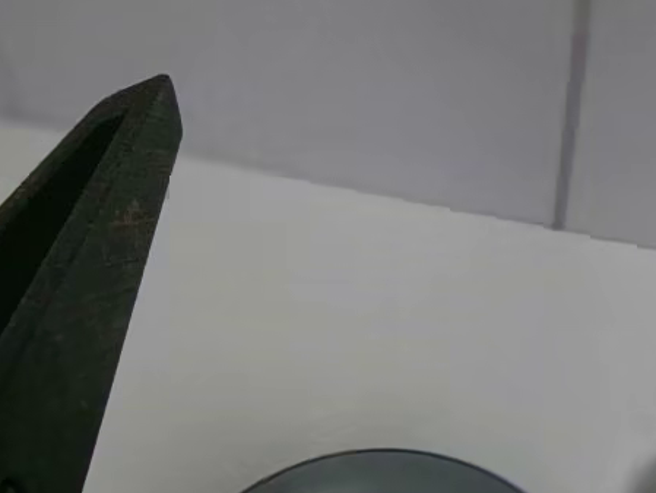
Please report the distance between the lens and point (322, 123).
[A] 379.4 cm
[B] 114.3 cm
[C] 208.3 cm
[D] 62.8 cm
D

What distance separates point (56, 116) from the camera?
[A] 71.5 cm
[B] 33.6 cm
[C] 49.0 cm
A

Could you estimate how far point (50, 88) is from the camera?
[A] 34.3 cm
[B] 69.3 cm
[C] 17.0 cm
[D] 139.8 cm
B

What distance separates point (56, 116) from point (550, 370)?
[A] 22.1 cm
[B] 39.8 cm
B

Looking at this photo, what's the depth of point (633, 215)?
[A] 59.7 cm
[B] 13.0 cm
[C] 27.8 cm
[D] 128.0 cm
A

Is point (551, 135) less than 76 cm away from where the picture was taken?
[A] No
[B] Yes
B

